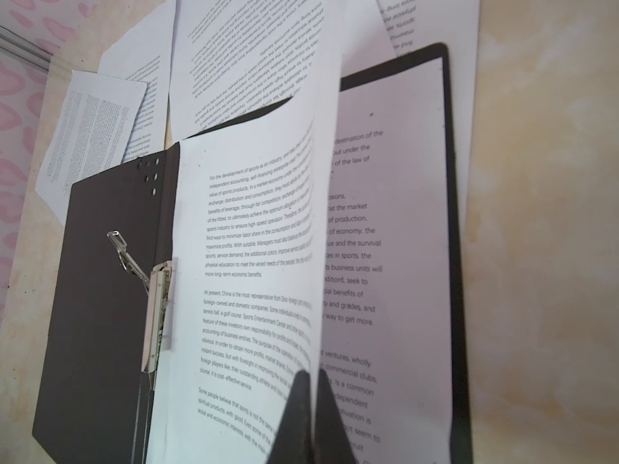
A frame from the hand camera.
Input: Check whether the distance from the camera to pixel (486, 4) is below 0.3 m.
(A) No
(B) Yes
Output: (B)
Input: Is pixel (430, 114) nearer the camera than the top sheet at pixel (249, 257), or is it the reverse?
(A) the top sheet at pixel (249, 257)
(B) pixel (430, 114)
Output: (B)
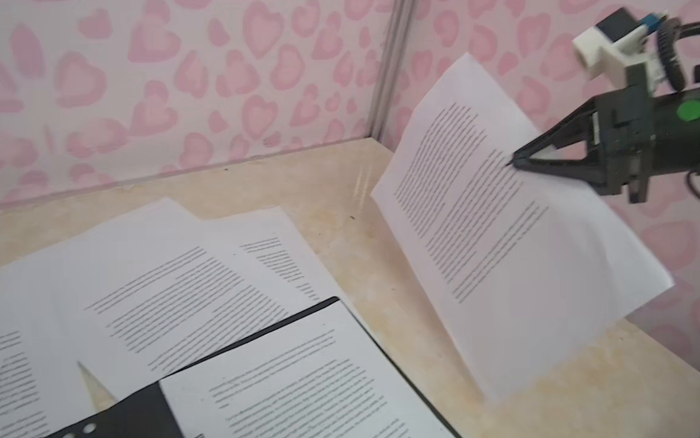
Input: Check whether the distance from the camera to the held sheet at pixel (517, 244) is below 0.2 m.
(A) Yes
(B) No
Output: (B)
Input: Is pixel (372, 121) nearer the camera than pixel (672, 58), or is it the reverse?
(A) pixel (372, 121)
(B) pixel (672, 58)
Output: (B)
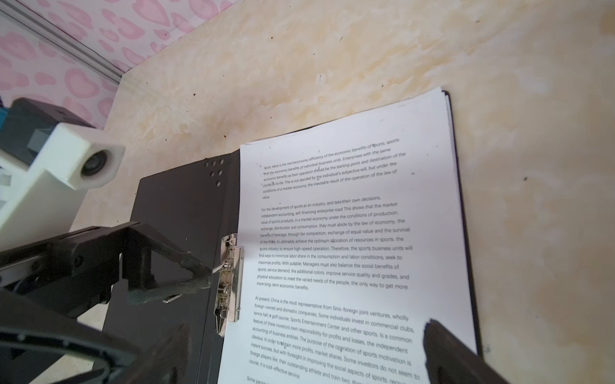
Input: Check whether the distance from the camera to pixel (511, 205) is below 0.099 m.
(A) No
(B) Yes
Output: (A)
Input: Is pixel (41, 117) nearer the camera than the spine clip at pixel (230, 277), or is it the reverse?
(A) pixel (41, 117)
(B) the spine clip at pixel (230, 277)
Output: (A)
